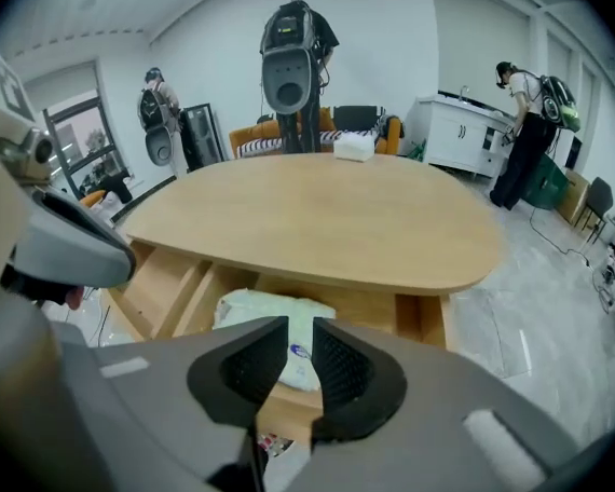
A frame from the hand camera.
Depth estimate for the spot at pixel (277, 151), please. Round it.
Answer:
151 centimetres.
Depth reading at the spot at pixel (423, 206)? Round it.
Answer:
26 centimetres.
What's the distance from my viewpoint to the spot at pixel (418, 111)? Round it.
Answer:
127 centimetres.
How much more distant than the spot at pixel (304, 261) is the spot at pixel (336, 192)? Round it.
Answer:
11 centimetres.
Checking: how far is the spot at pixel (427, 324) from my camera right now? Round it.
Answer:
20 centimetres.
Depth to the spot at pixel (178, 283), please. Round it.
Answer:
31 centimetres.
